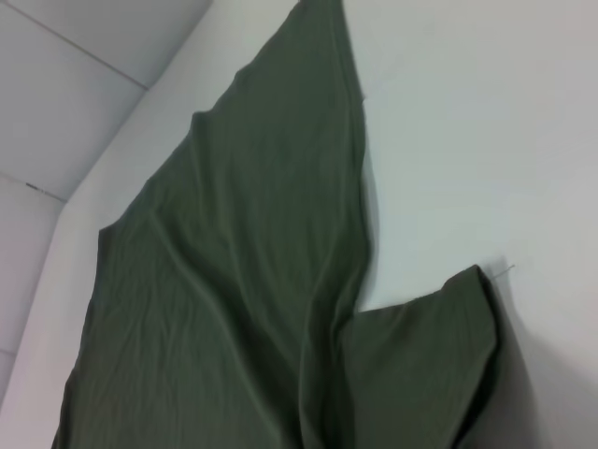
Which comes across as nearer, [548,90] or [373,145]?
[548,90]

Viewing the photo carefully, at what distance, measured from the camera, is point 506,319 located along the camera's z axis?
0.249 meters

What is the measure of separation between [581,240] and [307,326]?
155 millimetres

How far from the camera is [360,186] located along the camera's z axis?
381 millimetres

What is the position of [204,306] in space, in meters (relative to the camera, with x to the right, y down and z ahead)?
(-0.086, 0.068, 0.484)

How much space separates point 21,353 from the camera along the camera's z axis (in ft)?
3.303

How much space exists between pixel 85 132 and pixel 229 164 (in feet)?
2.190

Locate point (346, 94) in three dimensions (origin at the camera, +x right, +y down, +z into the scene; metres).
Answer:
(0.033, -0.106, 0.452)

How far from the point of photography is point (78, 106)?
1.092m

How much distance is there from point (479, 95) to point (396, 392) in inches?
6.76

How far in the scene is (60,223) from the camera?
1211 mm

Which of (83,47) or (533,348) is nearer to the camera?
(533,348)

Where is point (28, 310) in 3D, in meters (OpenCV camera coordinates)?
(-0.533, 0.160, 1.105)

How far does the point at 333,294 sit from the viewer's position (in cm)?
33.4

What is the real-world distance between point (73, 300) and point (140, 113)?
1.204 ft

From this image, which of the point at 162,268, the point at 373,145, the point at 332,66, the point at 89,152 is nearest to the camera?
the point at 373,145

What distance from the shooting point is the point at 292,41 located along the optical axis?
0.589m

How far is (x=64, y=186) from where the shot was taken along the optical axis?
4.066ft

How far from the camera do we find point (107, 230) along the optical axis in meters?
0.843

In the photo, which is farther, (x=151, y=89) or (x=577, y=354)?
(x=151, y=89)

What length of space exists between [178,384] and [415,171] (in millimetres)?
261

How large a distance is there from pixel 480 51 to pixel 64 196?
111.9 cm

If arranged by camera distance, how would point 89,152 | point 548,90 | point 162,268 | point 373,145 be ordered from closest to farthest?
point 548,90, point 373,145, point 162,268, point 89,152
